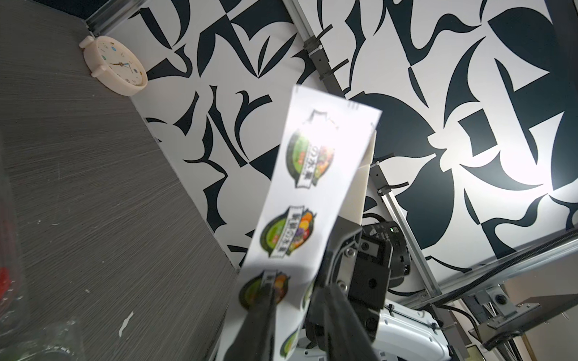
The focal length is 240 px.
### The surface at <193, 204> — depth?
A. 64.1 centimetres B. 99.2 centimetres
A

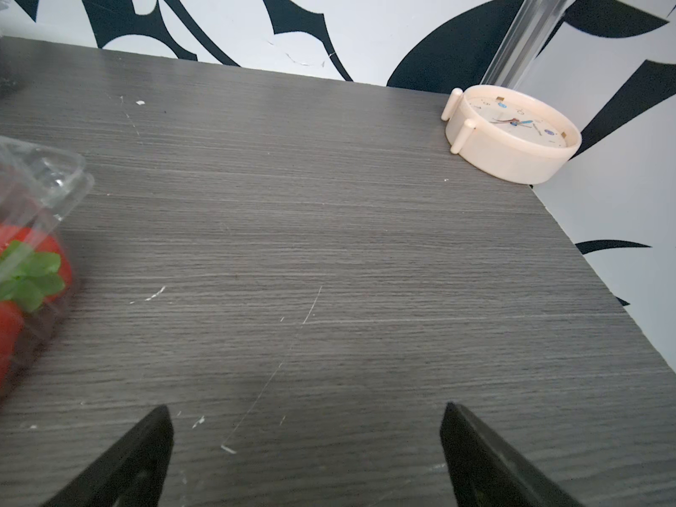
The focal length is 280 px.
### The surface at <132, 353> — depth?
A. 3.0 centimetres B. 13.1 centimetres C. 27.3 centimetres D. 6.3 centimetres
B

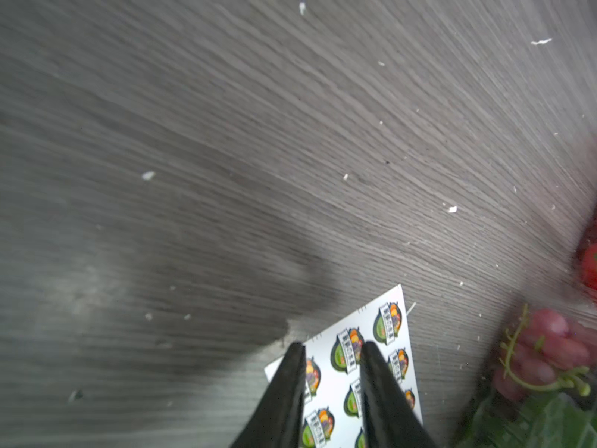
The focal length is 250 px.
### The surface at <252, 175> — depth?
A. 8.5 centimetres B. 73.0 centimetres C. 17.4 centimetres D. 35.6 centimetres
A

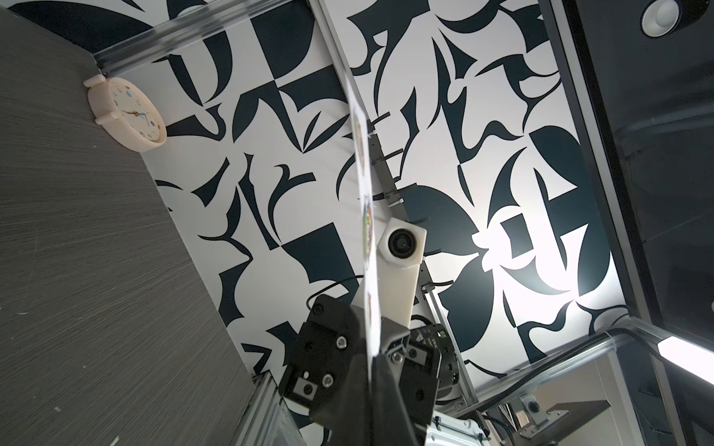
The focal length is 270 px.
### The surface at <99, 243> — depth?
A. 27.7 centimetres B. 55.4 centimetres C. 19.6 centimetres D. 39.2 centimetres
D

